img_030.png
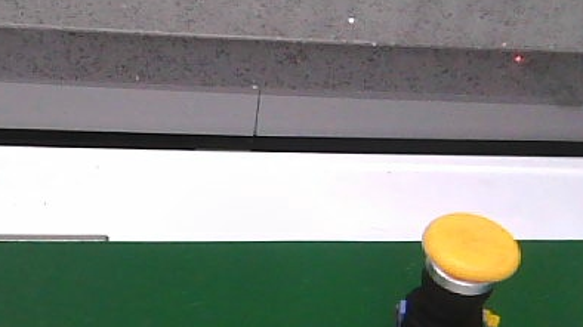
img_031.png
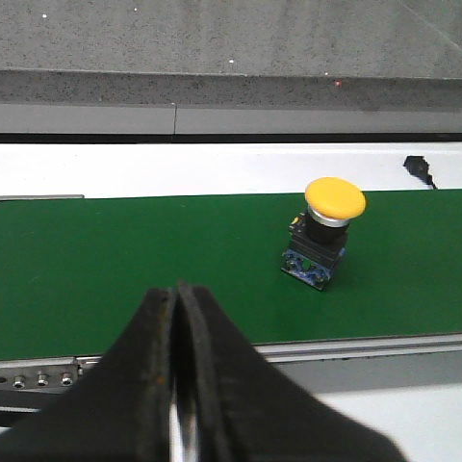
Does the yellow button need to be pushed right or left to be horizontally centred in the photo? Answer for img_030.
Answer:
left
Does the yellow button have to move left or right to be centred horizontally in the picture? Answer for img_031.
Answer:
left
